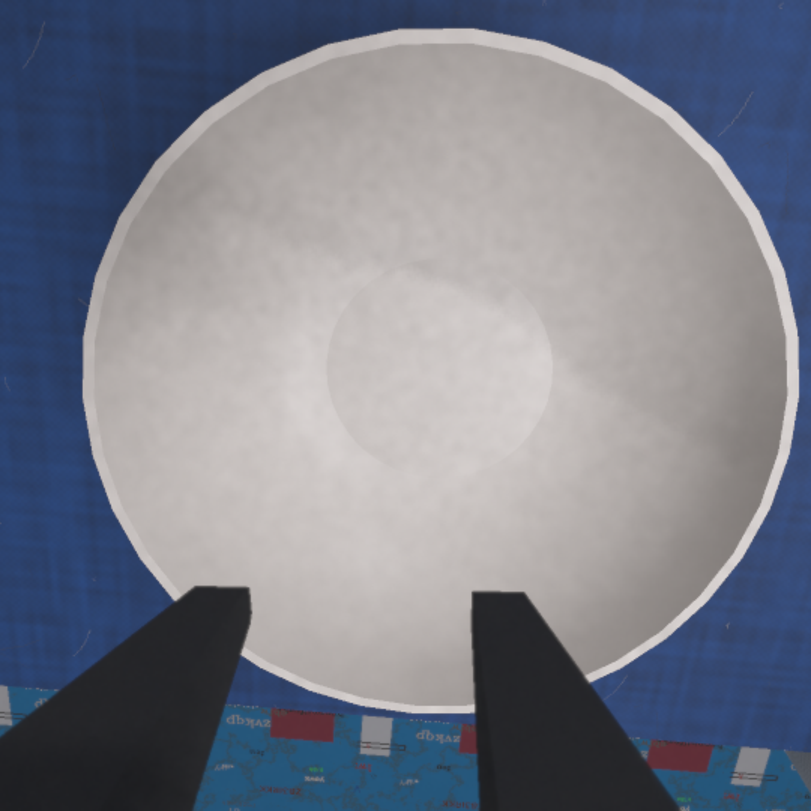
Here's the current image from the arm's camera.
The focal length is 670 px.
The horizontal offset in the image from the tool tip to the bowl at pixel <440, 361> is 11 millimeters to the right.
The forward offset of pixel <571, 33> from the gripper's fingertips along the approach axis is 150 millimeters.
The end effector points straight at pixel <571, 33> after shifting 51 millimeters to the right and 95 millimeters up.
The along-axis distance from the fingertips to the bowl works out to 142 millimeters.
